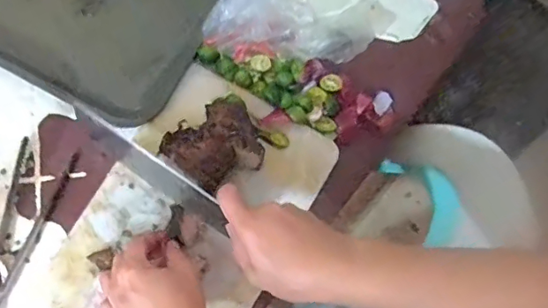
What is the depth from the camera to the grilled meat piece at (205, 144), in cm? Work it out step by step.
Opposite edges: (159, 155), (244, 102)
True size parallel to the image plane ~ 10.2 cm
Apparent size = sqrt((244 - 159)**2 + (155 - 102)**2) = 100 px
Focal length ~ 510 px
Depth = focal length * true size / apparent size = 510 * 10.2 / 100 = 52.0 cm
